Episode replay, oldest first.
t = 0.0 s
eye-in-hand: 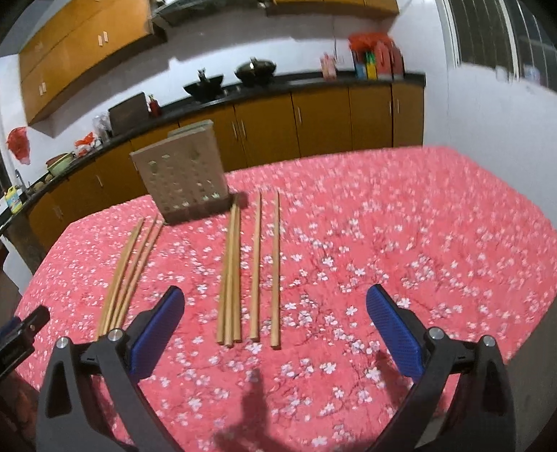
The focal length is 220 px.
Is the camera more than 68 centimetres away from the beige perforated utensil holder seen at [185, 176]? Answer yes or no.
no
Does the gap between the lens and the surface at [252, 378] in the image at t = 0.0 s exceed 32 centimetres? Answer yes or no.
no
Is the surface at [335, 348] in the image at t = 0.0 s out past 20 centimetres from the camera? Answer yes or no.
no
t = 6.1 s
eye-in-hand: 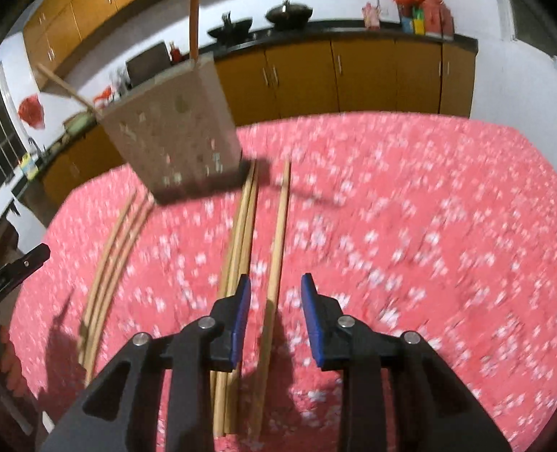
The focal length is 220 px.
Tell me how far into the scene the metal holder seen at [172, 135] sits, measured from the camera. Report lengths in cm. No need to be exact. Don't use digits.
nineteen centimetres
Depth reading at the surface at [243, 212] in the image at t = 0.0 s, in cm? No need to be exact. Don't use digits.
thirty-five centimetres
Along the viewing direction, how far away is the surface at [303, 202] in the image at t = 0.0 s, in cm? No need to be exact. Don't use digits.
thirty-five centimetres
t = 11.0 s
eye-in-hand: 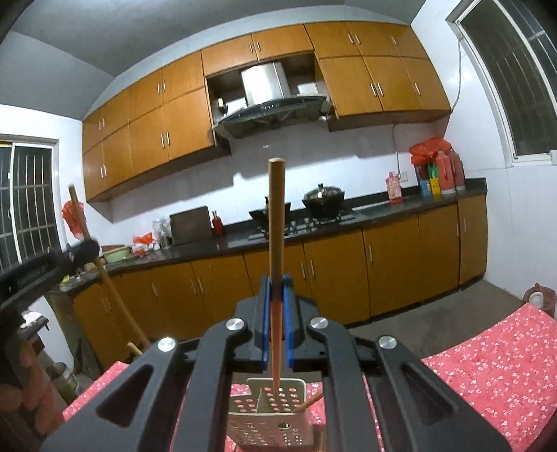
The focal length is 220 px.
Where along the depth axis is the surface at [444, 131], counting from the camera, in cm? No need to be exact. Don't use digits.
one hundred fifty centimetres
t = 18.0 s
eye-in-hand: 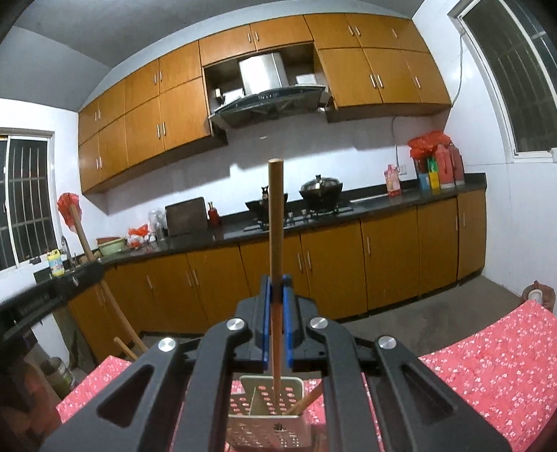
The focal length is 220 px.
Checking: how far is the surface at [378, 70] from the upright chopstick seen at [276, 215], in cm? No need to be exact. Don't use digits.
one hundred eighty-five centimetres
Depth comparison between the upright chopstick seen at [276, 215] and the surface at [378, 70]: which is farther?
the surface at [378, 70]
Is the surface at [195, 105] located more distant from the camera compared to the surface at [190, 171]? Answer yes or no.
no
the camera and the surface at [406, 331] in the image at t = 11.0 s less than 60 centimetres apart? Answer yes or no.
no
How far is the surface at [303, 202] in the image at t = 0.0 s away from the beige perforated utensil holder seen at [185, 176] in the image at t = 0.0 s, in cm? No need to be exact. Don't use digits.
nineteen centimetres
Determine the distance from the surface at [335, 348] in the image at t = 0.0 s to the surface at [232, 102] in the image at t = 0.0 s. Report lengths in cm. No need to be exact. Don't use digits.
one hundred forty-two centimetres
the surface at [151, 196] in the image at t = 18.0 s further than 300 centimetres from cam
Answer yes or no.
no
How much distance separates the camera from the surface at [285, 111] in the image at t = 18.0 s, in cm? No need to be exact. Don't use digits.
one hundred fifty-eight centimetres
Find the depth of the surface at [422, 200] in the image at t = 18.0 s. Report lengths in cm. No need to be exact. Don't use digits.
one hundred twenty-two centimetres
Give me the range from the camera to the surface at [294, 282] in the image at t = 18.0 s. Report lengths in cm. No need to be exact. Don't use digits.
one hundred thirty-five centimetres
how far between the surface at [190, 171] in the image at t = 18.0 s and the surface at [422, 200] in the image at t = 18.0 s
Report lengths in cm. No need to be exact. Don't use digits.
one hundred eighty-nine centimetres
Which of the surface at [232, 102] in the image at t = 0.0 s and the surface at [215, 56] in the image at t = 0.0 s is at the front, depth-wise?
the surface at [232, 102] in the image at t = 0.0 s
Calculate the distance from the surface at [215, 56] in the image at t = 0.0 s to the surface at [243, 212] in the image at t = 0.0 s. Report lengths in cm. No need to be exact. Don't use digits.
one hundred eighty-three centimetres
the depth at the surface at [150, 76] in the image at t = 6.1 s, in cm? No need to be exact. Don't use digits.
one hundred thirty centimetres
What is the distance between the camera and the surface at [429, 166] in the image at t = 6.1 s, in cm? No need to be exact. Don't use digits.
twenty-one centimetres
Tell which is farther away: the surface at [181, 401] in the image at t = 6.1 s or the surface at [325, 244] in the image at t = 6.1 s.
the surface at [325, 244] in the image at t = 6.1 s
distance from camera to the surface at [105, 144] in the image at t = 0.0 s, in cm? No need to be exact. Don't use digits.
one hundred thirty-two centimetres
